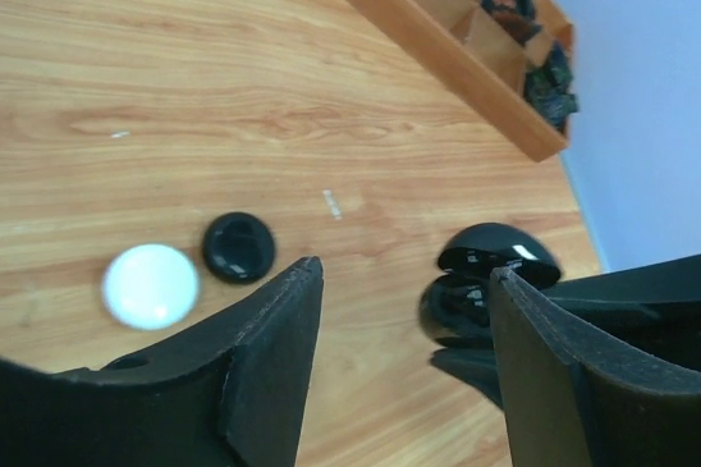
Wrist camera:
Q: Must the jaws be moved left so they line up with the black disc at (x=237, y=245)? Return a boolean.
A: true
Q: How far should the end effector advance along its axis to be level with the black disc at (x=237, y=245)?
A: 0.105 m
